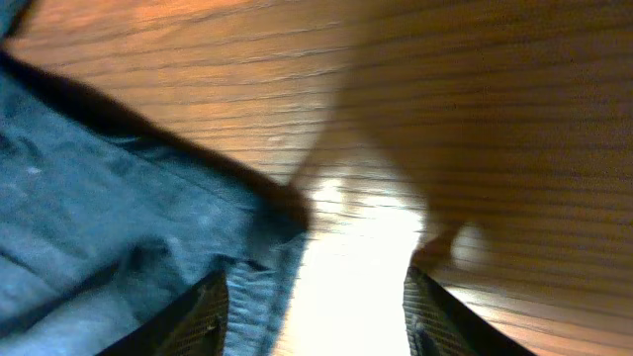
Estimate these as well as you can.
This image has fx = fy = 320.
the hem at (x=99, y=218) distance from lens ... 13.9 centimeters
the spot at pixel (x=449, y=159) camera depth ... 8.3 centimeters
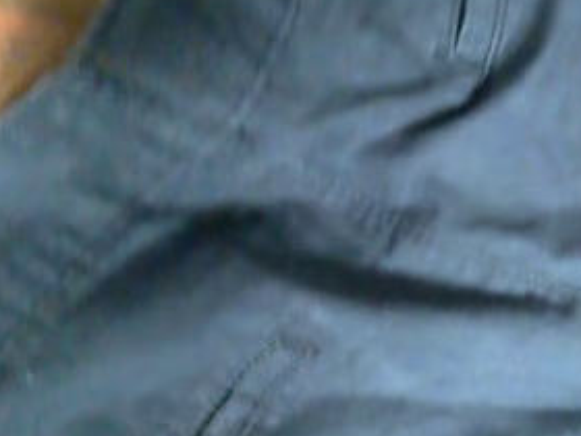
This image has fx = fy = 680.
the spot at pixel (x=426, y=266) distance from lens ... 22.0 centimeters
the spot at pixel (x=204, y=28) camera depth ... 19.9 centimeters
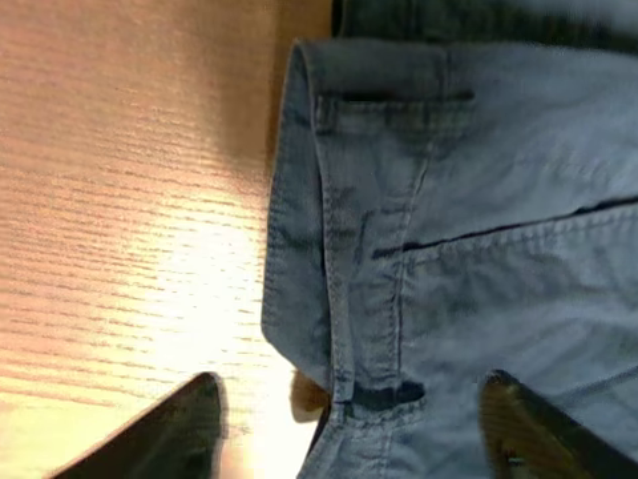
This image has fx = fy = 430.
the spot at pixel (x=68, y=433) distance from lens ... 20.1 centimeters
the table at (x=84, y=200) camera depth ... 17.2 centimeters
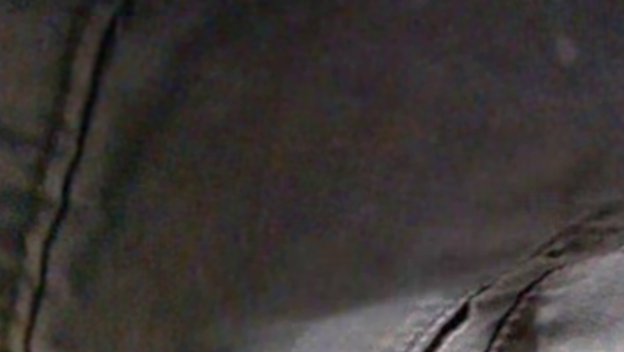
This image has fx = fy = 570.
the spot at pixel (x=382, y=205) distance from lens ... 8.0 centimeters
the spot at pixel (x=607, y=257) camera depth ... 8.8 centimeters
